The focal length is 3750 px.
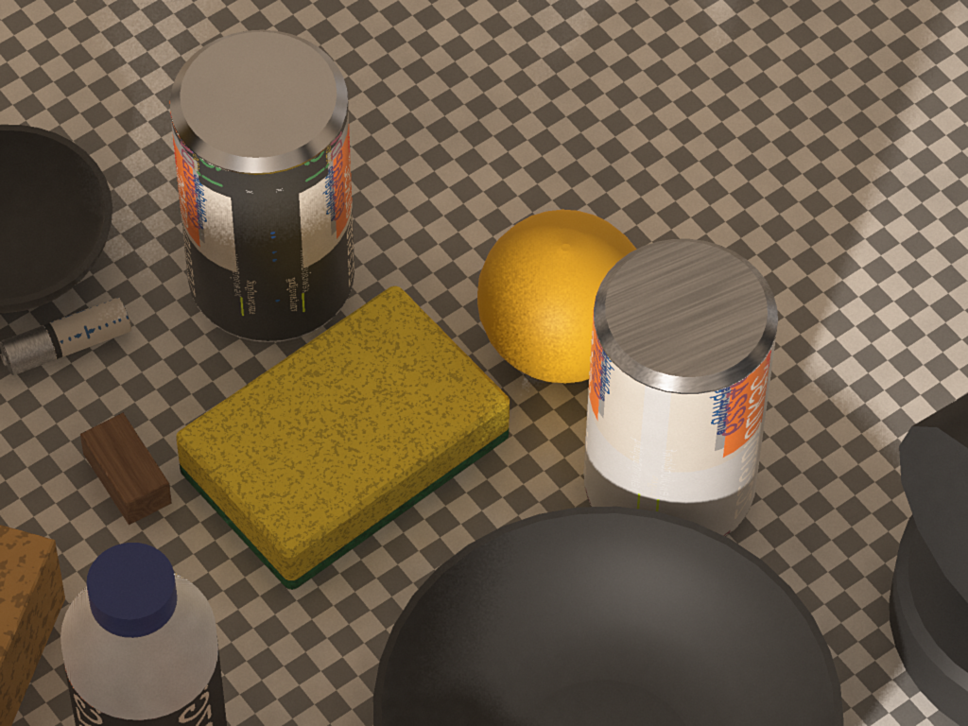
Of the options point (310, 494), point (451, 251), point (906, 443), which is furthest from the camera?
point (451, 251)

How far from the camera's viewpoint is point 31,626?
4.502ft

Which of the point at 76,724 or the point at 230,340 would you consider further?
the point at 230,340

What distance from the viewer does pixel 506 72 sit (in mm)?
1546

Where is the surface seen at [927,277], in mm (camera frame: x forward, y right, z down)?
(1492, 177, -34)

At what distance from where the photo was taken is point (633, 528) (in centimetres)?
138.4

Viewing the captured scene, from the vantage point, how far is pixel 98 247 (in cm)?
146.4

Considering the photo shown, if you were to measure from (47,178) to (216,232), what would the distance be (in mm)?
119

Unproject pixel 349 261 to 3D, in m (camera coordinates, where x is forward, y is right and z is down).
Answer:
(1.463, -0.053, -0.040)

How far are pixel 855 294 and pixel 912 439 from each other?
7.35 inches

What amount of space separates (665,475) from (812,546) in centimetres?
8.4

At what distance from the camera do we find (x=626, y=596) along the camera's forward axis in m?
1.394

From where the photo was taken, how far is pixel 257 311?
1450 mm

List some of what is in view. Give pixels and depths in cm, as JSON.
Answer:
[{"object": "battery", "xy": [65, 336], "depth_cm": 145.8}, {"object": "ball", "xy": [547, 291], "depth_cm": 141.3}]

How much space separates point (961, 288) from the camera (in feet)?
4.887

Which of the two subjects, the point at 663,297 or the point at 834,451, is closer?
the point at 663,297

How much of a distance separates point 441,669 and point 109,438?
6.40 inches

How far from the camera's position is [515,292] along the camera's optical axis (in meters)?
1.418
